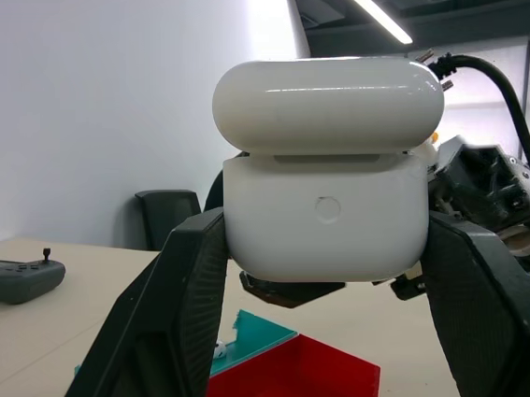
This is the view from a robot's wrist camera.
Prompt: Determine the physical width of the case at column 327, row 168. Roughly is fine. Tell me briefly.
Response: My estimate is 5 cm.

